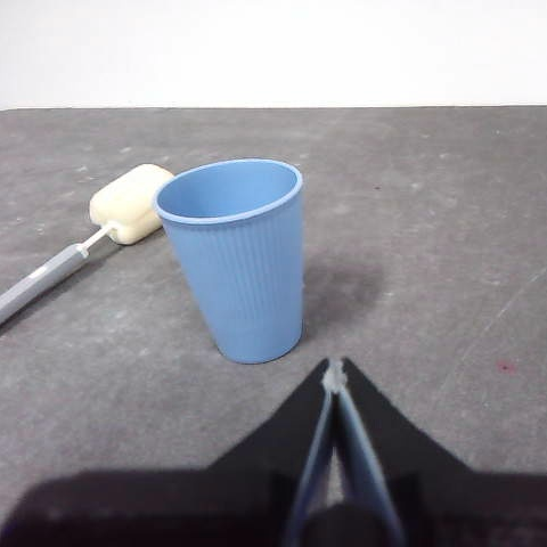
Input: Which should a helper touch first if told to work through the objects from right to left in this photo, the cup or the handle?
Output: The cup
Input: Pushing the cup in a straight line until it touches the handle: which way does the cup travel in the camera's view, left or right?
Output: Left
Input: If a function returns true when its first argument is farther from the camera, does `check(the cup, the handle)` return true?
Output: No
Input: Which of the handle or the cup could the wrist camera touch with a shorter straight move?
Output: The cup
